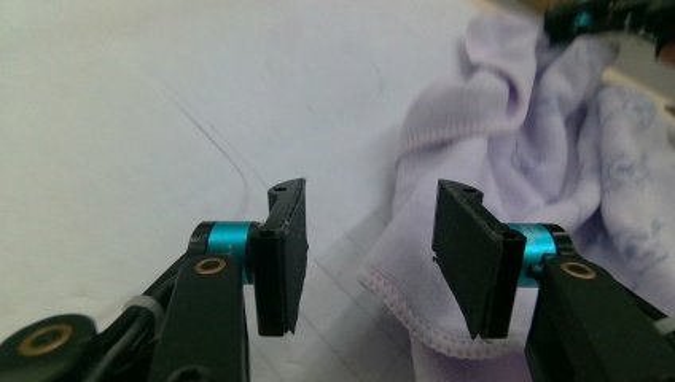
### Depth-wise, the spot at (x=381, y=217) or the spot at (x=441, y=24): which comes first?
the spot at (x=381, y=217)

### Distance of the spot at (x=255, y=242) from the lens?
~7.2 cm

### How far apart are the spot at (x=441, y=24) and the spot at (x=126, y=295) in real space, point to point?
~29.1 cm

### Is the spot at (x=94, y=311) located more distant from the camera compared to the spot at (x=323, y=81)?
no

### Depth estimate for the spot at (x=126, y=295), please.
~11.5 cm

